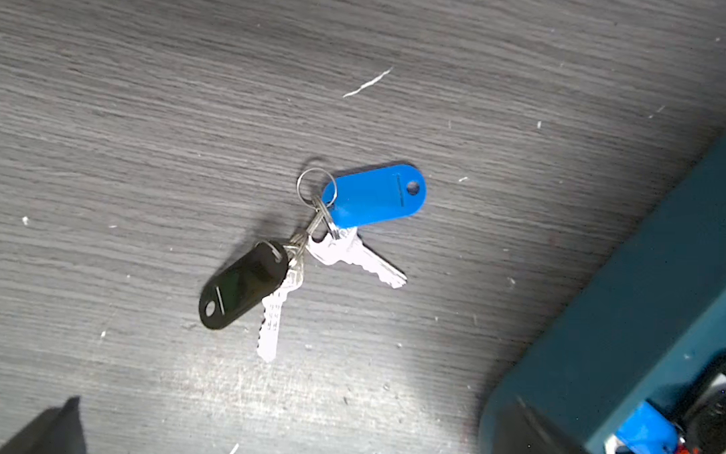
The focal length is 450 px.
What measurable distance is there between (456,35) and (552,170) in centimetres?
7.6

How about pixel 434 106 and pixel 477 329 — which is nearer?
pixel 434 106

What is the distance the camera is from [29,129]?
0.164 m

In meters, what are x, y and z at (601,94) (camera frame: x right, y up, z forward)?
(0.108, 0.059, 0.231)

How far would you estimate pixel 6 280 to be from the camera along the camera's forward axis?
17.4cm

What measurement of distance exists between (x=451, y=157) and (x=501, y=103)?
0.033 meters

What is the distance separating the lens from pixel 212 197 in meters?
0.191

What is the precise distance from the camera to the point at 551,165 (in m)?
0.231

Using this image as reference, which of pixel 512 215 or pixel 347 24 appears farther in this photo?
pixel 512 215

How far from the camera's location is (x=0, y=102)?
159 mm

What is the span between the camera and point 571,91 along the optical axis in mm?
226

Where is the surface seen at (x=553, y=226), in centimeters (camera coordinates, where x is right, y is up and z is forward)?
(8.8, 0.2, 23.8)

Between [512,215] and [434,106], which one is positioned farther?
[512,215]

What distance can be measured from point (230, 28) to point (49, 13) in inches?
2.98

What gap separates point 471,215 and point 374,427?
0.107 m

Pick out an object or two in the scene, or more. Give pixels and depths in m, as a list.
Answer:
- box [670, 266]: 0.214 m

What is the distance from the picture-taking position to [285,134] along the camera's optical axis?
0.195 metres

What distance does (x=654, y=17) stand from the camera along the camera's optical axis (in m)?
0.230
